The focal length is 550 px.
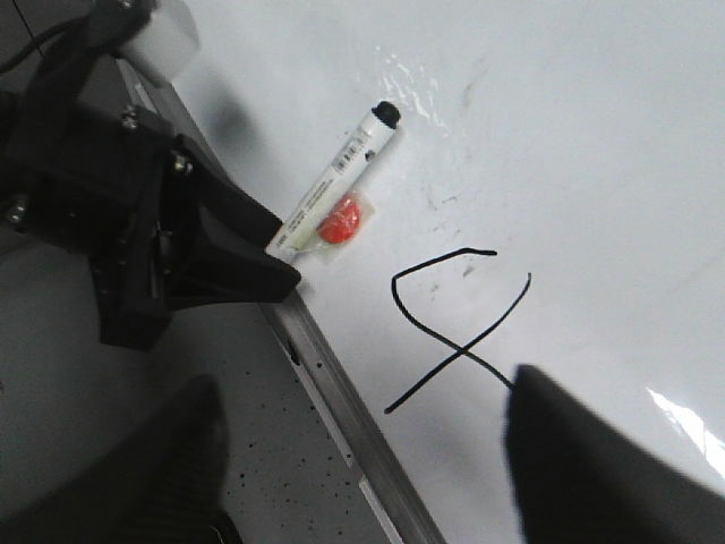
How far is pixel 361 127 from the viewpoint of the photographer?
0.28m

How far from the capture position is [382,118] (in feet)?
0.89

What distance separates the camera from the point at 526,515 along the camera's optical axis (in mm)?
102

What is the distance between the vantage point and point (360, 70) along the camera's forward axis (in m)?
0.31

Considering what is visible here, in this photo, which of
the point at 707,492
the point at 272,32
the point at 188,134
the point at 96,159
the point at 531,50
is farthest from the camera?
the point at 188,134

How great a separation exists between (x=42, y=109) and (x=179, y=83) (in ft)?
0.64

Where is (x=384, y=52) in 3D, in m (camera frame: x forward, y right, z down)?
(0.299, 0.010, -0.111)

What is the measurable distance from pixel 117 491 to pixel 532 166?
22.4 cm

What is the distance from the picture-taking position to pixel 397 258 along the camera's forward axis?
291 mm

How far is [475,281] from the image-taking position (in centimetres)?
26.7

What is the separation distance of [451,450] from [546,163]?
144mm

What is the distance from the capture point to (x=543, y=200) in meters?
0.25

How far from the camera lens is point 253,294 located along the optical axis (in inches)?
10.55

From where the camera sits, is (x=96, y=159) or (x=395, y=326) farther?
(x=395, y=326)

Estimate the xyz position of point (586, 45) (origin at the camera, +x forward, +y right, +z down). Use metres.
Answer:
(0.243, 0.095, -0.093)

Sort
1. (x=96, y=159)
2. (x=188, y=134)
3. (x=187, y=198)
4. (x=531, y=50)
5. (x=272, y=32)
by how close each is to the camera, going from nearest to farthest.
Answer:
(x=96, y=159), (x=531, y=50), (x=187, y=198), (x=272, y=32), (x=188, y=134)

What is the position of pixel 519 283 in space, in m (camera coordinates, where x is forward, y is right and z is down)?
(0.256, 0.070, 0.011)

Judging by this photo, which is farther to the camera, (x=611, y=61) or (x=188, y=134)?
(x=188, y=134)

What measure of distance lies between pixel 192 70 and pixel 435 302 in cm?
24.0

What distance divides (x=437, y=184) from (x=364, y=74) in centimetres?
7.8

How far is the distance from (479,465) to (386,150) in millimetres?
165

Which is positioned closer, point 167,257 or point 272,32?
point 167,257

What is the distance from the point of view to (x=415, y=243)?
0.28 m
